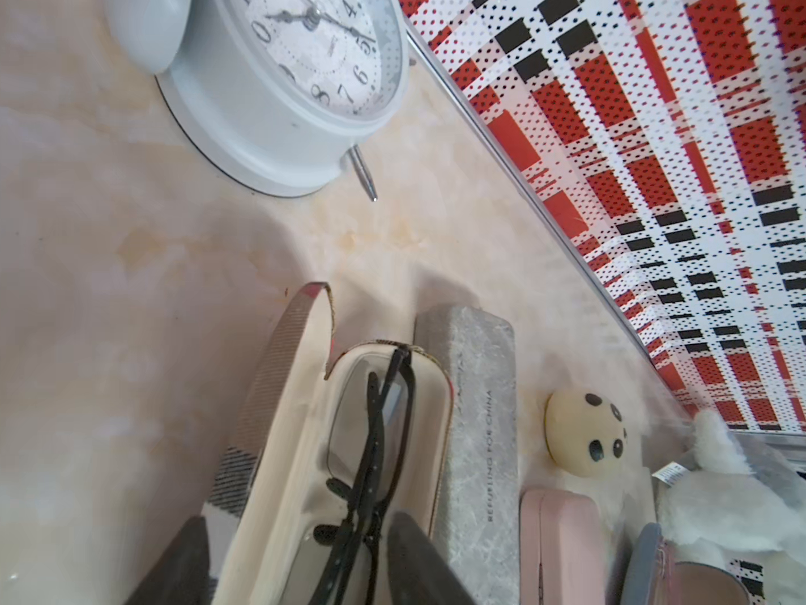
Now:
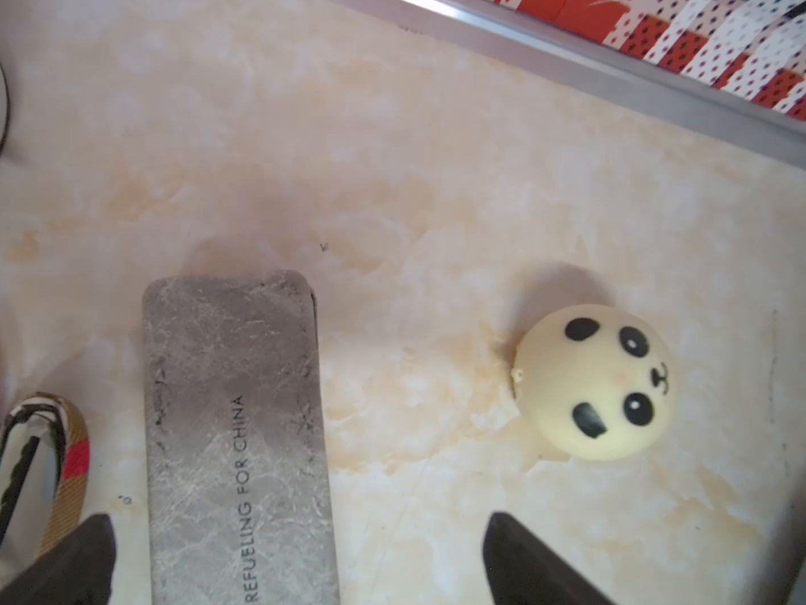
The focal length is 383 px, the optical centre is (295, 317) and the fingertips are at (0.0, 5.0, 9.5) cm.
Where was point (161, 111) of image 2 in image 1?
[418, 183]
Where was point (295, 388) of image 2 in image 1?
[509, 394]
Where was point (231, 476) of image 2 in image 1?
[485, 439]
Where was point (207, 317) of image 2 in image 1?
[479, 335]
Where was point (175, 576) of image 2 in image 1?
[462, 497]
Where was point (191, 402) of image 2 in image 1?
[471, 386]
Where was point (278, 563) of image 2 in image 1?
[500, 499]
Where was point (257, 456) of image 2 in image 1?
[495, 430]
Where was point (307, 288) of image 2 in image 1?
[514, 335]
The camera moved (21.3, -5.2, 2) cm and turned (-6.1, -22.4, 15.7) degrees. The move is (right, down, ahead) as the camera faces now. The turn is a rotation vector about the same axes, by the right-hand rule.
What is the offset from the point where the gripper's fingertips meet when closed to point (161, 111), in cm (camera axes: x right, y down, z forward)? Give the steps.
In image 1: (418, 183)
Lens distortion: small
With the camera's turn undone = (418, 183) rotated by (6.1, 22.4, -15.7) degrees = (565, 37)
Shift in x = 565 - 161 = 404 px
Pixels from centre = 565 - 295 = 270 px
Depth = (focal length * move right - pixels from centre * move ahead) / shift = (383 * 21.3 - 270 * 2) / 404 = (8157.9 - 540) / 404 = 7617.9 / 404 = 18.9 cm
Right of the camera: about -6.7 cm
Down from the camera: about -9.5 cm
From the fingertips = (right, down, depth) - fingertips = (-6.7, -9.5, 18.9) - (0.0, 5.0, 9.5) = (-6.7, -14.5, 9.4) cm
Between the fingers? no
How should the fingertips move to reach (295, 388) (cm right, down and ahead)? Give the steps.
In image 1: (509, 394)
Lens distortion: small
With the camera's turn undone = (509, 394) rotated by (6.1, 22.4, -15.7) degrees = (787, 264)
Shift in x = 787 - 295 = 492 px
Pixels from centre = 787 - 295 = 492 px
Depth = (focal length * move right - pixels from centre * move ahead) / shift = (383 * 21.3 - 492 * 2) / 492 = (8157.9 - 984) / 492 = 7173.9 / 492 = 14.6 cm
Right of the camera: about 0.0 cm
Down from the camera: about 2.5 cm
From the fingertips = (right, down, depth) - fingertips = (0.0, 2.5, 14.6) - (0.0, 5.0, 9.5) = (0.0, -2.5, 5.1) cm
Between the fingers? no
